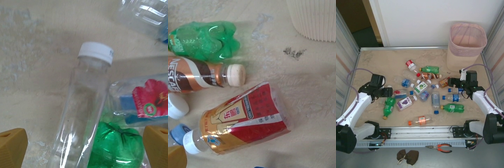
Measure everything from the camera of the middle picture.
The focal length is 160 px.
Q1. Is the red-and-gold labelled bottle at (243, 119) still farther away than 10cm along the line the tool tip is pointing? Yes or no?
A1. no

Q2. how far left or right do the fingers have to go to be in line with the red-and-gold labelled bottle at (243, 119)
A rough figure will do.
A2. 2cm to the left

